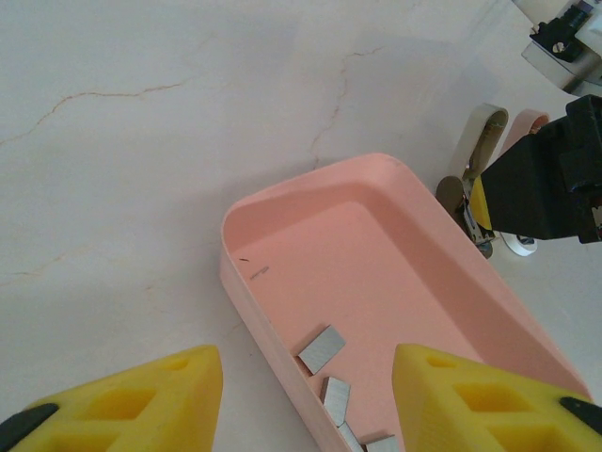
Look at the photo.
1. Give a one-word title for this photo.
Tray
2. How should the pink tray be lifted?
Keep it level, gripping the rim
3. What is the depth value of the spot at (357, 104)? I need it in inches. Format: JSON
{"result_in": 12.5}
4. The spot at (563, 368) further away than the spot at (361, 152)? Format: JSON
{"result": false}
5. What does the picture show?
A pink tray holding a few small grey blocks sits on a pale veined surface, with yellow gripper fingers in the foreground and some other tools at the upper right.
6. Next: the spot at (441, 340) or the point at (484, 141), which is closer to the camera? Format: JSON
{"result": "spot at (441, 340)"}
